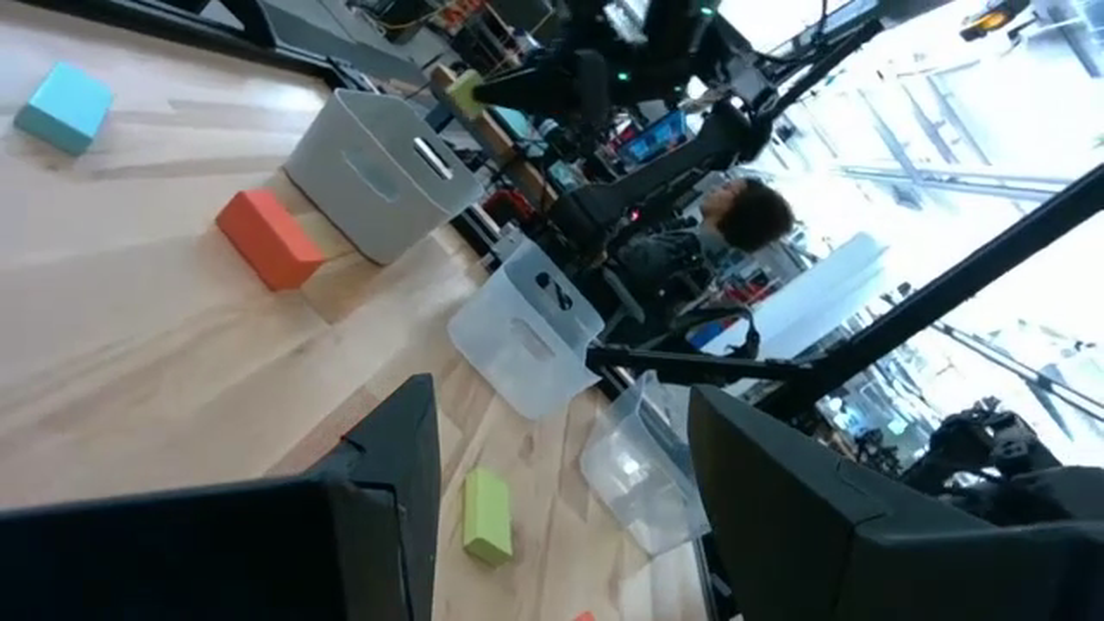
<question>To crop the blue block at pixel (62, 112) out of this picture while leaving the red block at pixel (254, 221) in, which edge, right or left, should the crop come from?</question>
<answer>Left.</answer>
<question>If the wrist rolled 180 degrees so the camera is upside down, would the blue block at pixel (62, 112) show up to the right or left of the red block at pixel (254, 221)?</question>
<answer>Right.</answer>
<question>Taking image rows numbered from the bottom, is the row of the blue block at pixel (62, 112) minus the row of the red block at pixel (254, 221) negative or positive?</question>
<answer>Positive.</answer>
